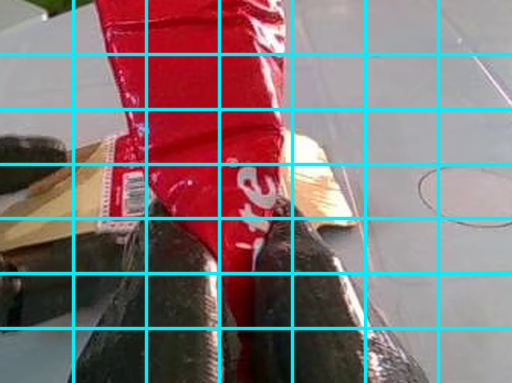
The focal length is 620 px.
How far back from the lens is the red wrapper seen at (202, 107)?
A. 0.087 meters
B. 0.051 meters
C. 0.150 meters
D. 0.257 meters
A. 0.087 meters
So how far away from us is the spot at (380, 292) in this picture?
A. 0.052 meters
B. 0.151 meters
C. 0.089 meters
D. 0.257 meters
D. 0.257 meters
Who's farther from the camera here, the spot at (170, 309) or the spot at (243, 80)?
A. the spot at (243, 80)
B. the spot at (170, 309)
A. the spot at (243, 80)
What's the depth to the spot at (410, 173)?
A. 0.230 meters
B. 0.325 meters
B. 0.325 meters
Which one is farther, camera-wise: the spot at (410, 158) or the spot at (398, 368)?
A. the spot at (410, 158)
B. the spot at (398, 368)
A. the spot at (410, 158)
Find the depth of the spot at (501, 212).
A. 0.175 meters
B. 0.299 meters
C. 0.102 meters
B. 0.299 meters
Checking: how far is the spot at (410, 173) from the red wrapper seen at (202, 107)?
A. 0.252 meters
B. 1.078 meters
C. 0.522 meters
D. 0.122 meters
A. 0.252 meters
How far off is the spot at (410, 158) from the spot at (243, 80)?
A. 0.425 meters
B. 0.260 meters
B. 0.260 meters
